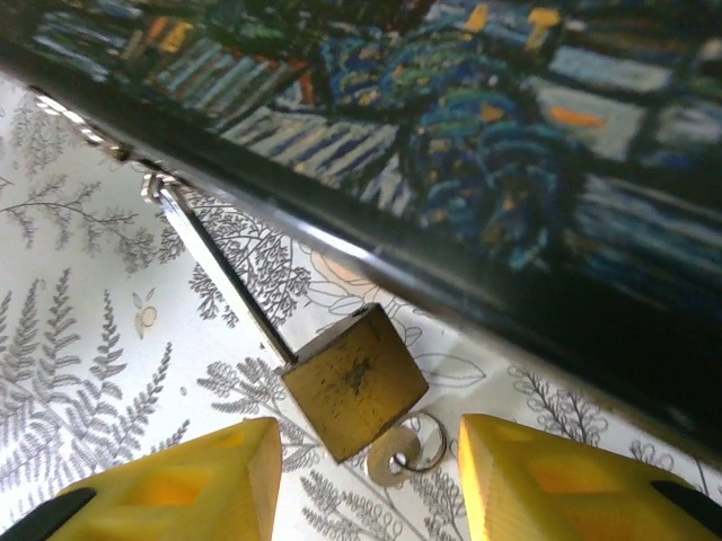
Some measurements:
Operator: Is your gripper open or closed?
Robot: Your gripper is open, with a gap between its two yellow fingers.
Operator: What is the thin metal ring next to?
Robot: The thin ring is next to the brass-coloured metal block.
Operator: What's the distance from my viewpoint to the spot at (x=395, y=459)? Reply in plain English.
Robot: Seen from the camera, the spot at (x=395, y=459) lies at a depth of 0.114 m.
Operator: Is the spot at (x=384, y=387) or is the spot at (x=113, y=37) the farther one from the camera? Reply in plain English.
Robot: Of the spot at (x=384, y=387) and the spot at (x=113, y=37), the camera is farther from the spot at (x=384, y=387).
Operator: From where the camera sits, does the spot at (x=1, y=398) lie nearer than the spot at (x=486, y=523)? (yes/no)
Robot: No.
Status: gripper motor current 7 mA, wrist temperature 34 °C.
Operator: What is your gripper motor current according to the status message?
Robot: 7 mA
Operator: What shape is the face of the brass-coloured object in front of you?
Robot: Its face is roughly square.
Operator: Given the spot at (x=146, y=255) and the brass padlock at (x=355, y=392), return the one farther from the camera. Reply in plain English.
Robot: For the spot at (x=146, y=255) versus the brass padlock at (x=355, y=392), the deeper object is the spot at (x=146, y=255).
